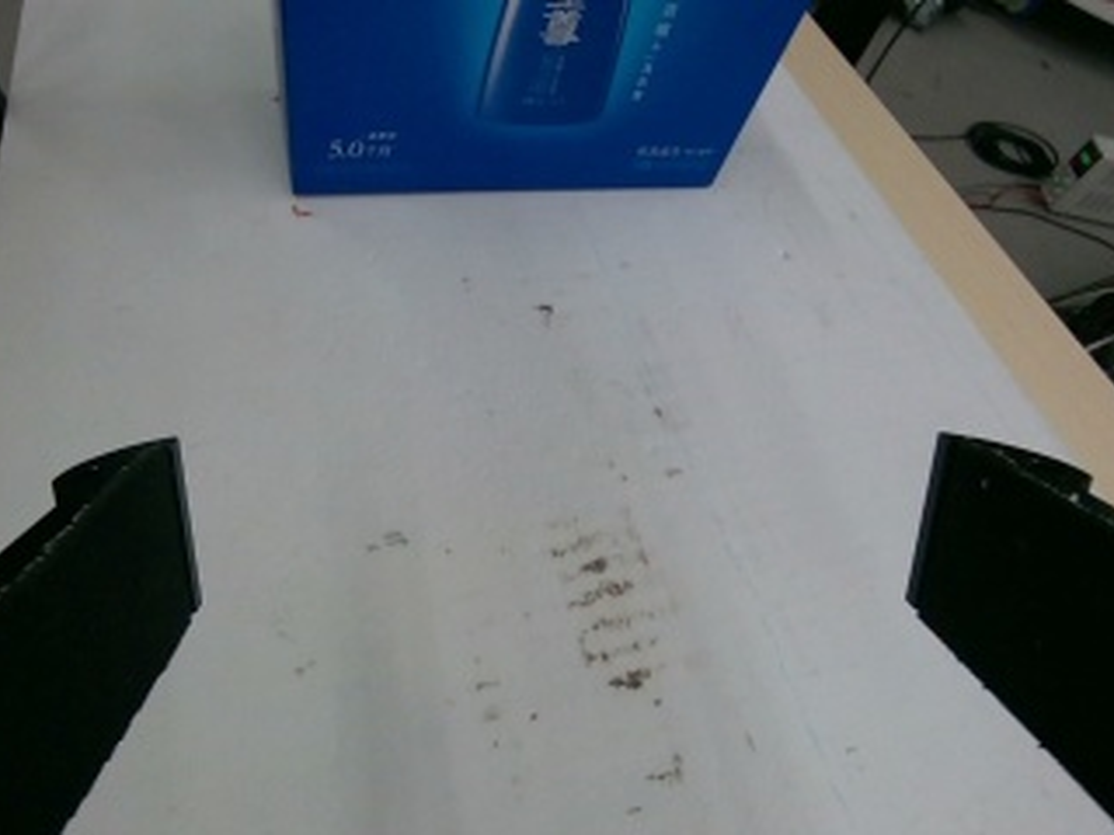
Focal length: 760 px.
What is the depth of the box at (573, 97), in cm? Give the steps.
Physical span ≈ 24.1 cm
Endpoints: (287, 97), (753, 97)
Span in pixels = 753 − 287 = 466 px
Depth = focal length × physical span ÷ span in pixels = 760 × 24.1 ÷ 466 = 39.3 cm
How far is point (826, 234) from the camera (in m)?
0.443
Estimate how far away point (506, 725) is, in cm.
26.5
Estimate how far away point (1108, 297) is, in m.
1.348
